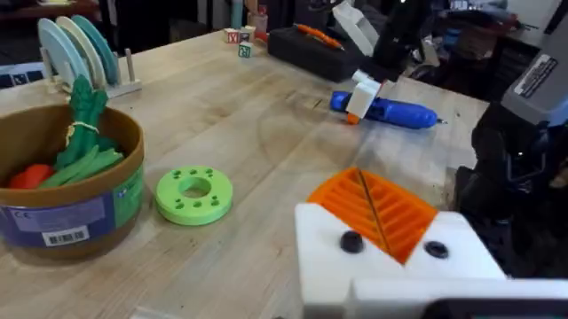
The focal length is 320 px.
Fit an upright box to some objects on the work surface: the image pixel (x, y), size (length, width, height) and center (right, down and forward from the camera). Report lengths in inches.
1. green plastic ring: [195, 195], [3.3, 3.2, 0.8], [-4.1, 1.7, 14.9] in

